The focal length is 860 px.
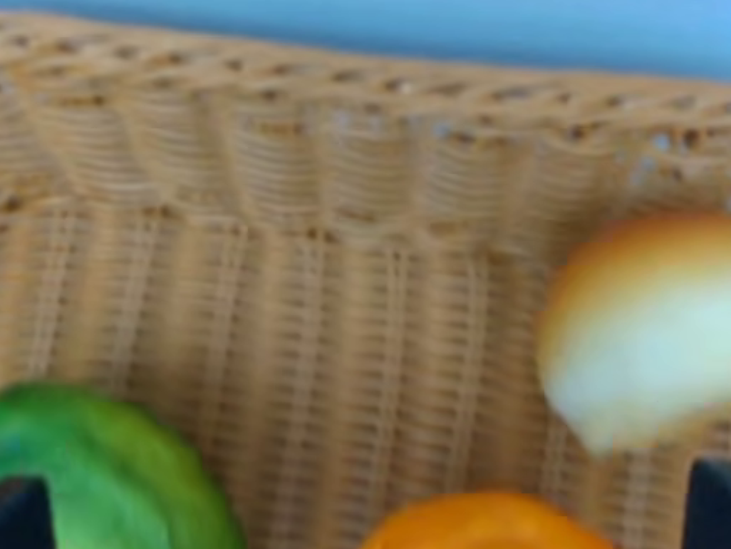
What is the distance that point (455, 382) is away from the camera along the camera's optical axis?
9.47 inches

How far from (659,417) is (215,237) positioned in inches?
5.06

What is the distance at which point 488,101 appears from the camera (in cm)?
19.9

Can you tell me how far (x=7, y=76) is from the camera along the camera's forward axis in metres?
0.21

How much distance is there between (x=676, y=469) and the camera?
0.24 metres

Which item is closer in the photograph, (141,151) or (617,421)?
(617,421)

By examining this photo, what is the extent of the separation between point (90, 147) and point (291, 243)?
60 millimetres

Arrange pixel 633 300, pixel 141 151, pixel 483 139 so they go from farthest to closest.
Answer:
pixel 141 151
pixel 483 139
pixel 633 300

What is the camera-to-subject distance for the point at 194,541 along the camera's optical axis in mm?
187

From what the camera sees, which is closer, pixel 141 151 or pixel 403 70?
pixel 403 70

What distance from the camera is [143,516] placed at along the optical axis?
180 millimetres

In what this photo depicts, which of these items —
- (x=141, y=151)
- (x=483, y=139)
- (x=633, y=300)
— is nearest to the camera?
(x=633, y=300)

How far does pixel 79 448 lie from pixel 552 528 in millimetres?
103

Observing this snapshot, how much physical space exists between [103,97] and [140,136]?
0.01 m

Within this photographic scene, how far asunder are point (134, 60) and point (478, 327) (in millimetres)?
115

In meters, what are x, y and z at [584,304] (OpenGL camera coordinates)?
(0.048, -0.007, -0.189)

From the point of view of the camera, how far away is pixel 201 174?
23.1 cm

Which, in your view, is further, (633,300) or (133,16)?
(133,16)

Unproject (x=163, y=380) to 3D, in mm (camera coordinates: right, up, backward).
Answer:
(-57, -30, -239)

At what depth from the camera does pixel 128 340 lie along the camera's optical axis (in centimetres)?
24.1

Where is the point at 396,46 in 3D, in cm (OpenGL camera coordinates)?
(0.8, 6.0, -23.1)

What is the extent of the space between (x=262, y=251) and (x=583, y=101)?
0.10m

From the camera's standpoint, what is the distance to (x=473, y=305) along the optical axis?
24.4 centimetres
